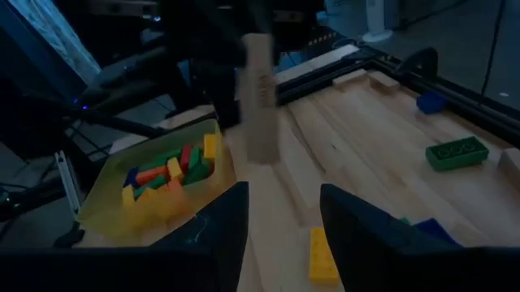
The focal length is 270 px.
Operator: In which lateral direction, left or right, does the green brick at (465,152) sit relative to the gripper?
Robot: right
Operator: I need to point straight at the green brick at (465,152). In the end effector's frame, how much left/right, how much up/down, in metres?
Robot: right: 0.264 metres, then down: 0.076 metres
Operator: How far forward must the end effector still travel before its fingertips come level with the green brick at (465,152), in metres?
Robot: 0.235 metres
